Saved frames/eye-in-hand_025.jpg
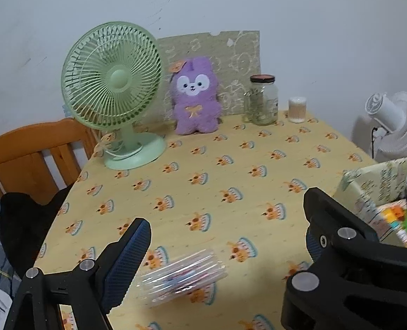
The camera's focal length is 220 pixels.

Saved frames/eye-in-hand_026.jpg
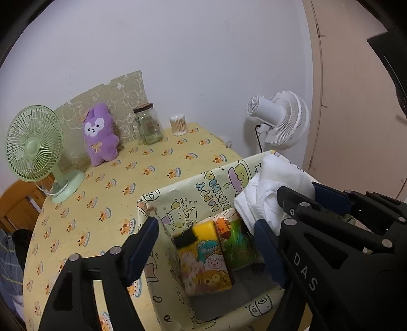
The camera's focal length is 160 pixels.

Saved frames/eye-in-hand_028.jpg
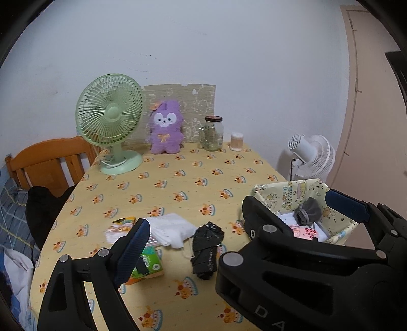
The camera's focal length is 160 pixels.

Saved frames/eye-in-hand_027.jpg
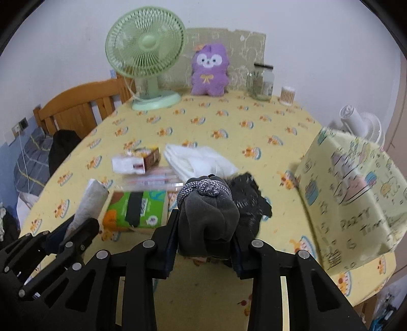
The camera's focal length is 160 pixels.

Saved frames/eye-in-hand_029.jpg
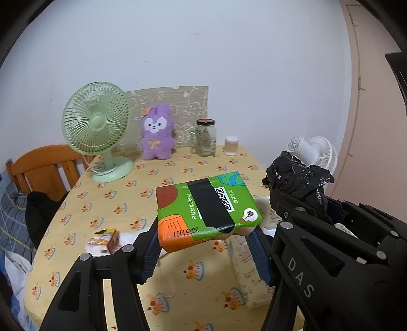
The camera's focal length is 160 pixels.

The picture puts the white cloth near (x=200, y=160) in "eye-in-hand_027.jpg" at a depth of 17.4 centimeters.
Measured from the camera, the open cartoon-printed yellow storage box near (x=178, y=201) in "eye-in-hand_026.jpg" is 18.6 centimeters away.
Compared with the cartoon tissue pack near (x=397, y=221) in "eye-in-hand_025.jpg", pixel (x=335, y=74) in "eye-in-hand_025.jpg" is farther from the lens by 46.7 centimeters.
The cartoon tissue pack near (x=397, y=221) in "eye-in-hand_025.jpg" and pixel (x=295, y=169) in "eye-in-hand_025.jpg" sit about 24.2 centimeters from each other.
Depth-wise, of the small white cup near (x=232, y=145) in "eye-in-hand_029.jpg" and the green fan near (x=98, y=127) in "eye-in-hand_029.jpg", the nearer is the green fan.
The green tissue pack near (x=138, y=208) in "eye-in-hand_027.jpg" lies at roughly 15.8 centimeters from the camera.
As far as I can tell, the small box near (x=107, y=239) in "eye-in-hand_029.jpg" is 22.7 centimeters from the camera.
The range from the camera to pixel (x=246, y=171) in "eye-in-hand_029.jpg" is 52.8 centimeters.
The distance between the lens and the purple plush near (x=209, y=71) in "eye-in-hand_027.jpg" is 45.6 centimeters.
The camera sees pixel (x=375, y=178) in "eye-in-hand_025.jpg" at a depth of 22.0 centimeters.
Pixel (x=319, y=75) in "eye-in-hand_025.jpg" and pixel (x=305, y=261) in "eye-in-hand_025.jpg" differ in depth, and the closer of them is pixel (x=305, y=261) in "eye-in-hand_025.jpg".
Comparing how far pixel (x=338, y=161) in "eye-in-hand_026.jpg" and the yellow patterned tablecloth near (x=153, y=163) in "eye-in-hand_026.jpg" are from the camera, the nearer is the yellow patterned tablecloth near (x=153, y=163) in "eye-in-hand_026.jpg".
